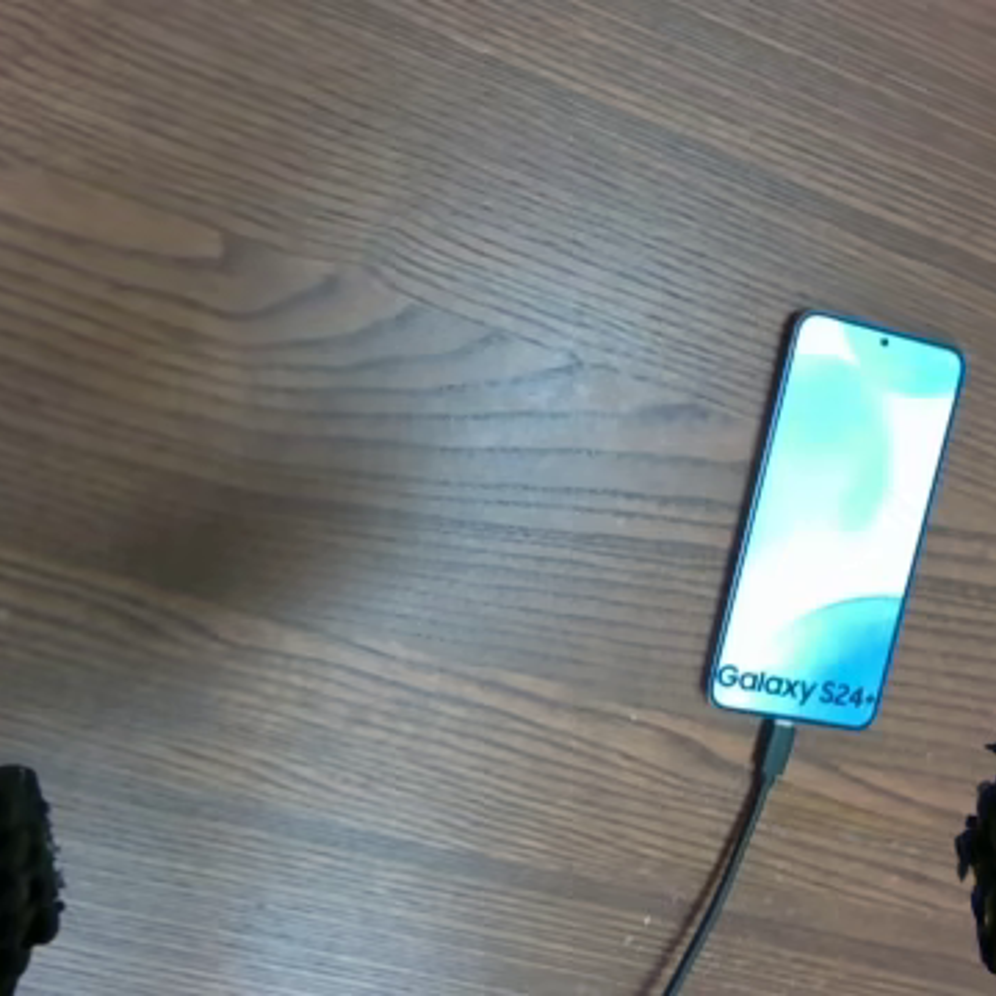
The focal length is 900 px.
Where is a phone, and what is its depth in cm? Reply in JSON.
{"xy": [867, 388], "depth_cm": 34.0}
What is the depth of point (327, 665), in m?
0.329
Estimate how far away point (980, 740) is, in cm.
38.5
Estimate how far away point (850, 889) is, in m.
0.383
